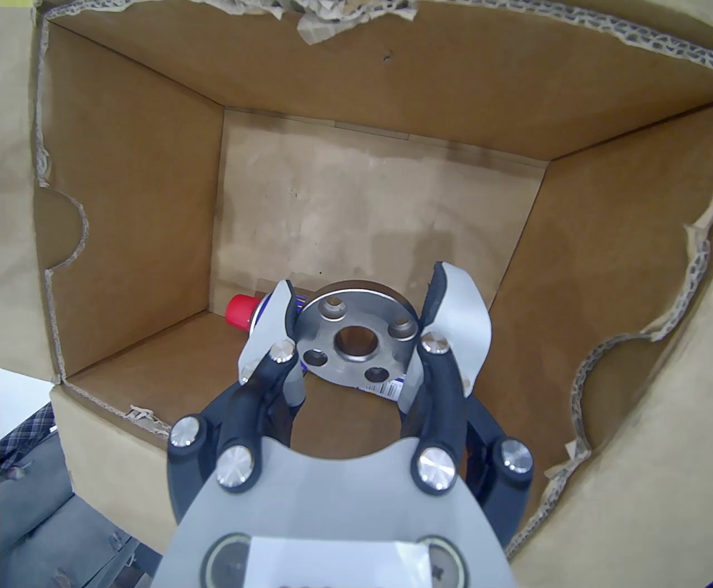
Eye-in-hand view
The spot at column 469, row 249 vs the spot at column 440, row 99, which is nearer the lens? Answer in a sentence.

The spot at column 440, row 99 is nearer.

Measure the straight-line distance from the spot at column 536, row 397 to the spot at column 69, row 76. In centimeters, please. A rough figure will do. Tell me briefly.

30 centimetres

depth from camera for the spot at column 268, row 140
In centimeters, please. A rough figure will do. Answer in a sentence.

Its depth is about 24 centimetres.

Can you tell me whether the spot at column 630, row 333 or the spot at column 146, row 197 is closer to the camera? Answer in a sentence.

The spot at column 630, row 333 sits closer.

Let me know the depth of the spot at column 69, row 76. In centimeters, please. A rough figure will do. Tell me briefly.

Looks like 12 centimetres.

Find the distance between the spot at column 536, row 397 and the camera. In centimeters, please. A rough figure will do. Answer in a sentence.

The depth is 14 centimetres.

